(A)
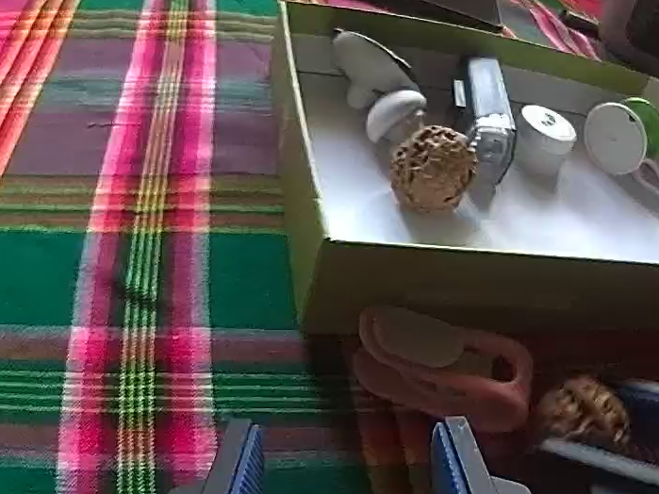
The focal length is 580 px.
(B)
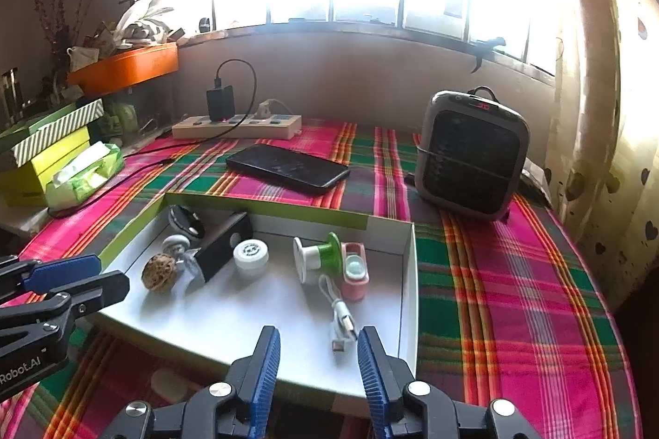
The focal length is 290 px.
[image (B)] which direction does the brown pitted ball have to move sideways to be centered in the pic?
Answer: Right
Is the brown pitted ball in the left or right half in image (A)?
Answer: Right
